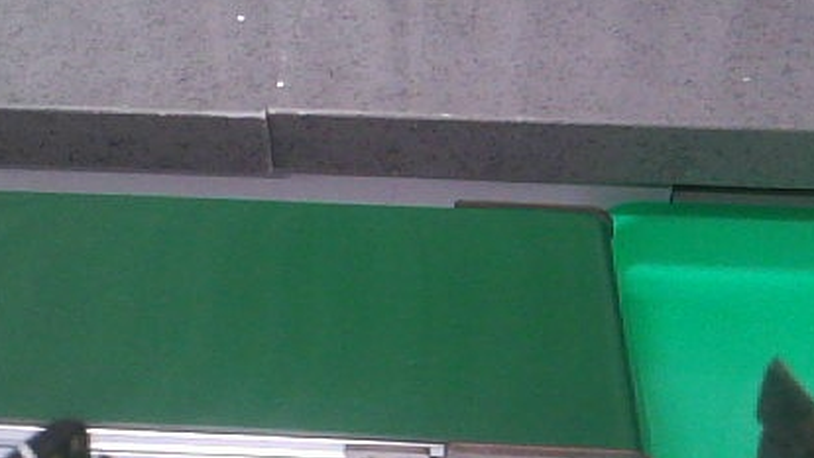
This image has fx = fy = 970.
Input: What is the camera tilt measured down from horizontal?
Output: 42°
